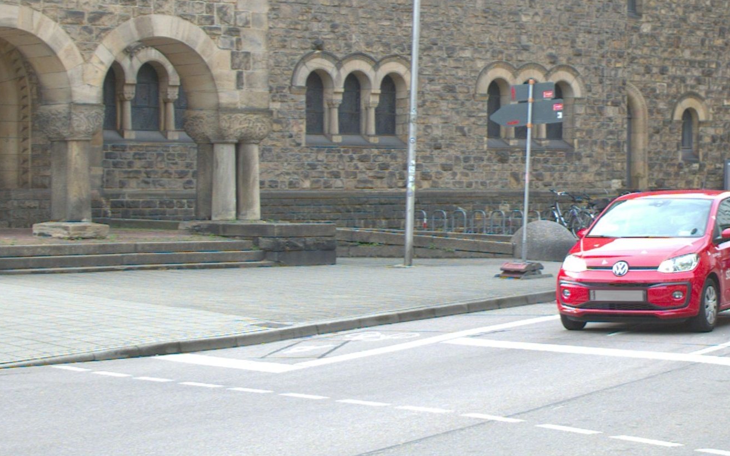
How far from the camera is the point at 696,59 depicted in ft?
164

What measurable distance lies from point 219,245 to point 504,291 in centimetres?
552

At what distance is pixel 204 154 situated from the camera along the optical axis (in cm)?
3912

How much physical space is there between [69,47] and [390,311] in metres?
9.31

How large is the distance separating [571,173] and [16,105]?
15.8m

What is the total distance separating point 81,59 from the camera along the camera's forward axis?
29.3m

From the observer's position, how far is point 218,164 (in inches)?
1246

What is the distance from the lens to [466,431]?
1180 cm

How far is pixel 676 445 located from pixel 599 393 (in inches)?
111

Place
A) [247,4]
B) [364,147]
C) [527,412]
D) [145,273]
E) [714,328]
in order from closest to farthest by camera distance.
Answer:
1. [527,412]
2. [714,328]
3. [145,273]
4. [247,4]
5. [364,147]

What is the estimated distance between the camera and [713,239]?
19606 mm

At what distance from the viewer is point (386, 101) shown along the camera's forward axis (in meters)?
42.3

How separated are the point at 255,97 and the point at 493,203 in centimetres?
1369

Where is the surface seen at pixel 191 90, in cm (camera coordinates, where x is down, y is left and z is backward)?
(-281, 357, -3907)

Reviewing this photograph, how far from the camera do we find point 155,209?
126ft

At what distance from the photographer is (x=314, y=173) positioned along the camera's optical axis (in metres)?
41.0

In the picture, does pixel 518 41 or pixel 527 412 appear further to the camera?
pixel 518 41

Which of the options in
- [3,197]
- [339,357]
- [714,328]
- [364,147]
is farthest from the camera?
[364,147]

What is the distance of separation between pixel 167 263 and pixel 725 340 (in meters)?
11.8

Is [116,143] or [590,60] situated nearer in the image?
[116,143]

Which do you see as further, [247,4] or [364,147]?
[364,147]

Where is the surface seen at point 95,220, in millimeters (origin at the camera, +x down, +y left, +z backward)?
(-113, 4189, -29513)

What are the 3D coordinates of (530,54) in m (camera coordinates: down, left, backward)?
(-4.09, -3.94, -44.80)
